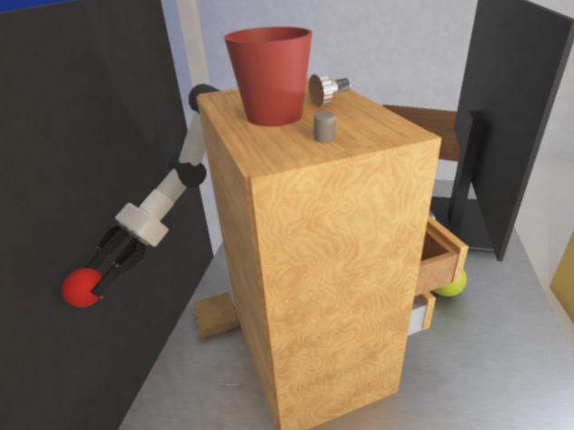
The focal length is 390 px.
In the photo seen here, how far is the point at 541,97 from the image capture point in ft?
1.743

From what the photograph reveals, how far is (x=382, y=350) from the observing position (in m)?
0.538

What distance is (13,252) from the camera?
0.674 m

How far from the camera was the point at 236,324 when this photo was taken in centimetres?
73.9

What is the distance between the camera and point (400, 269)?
1.517ft

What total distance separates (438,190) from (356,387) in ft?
2.336

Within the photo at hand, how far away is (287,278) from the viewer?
0.404 m

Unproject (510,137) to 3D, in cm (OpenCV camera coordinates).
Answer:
(37.1, -12.9, 64.4)

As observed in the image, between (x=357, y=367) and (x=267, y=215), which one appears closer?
(x=267, y=215)

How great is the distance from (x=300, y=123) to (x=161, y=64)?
0.803 meters

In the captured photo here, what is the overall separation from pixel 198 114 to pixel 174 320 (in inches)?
30.94

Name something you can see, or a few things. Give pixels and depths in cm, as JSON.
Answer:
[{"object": "bolt", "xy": [326, 88], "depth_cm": 45.0}, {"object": "box", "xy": [215, 315], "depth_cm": 74.5}, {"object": "cylinder", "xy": [324, 126], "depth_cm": 37.5}, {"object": "monitor", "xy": [504, 118], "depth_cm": 67.9}]

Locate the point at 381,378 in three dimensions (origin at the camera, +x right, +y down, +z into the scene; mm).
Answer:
(139, 240, 577)

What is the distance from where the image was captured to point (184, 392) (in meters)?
0.639

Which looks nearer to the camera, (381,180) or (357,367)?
(381,180)

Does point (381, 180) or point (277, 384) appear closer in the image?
point (381, 180)

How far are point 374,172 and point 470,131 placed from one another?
554 mm

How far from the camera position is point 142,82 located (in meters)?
1.000
